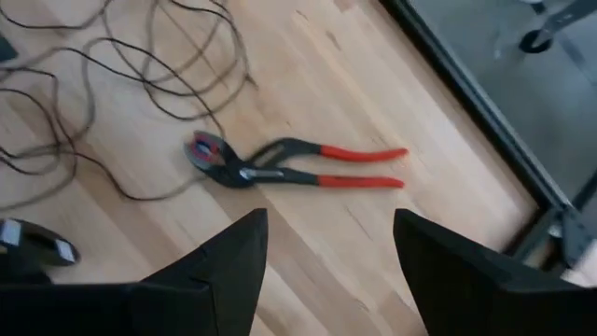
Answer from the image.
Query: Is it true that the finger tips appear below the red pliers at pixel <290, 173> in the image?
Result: yes
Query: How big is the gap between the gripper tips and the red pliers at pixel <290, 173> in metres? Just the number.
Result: 0.220
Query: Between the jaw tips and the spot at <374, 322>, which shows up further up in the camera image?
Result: the jaw tips
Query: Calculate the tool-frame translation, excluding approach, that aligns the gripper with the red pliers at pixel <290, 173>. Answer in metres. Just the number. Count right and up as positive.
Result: -0.026, -0.063
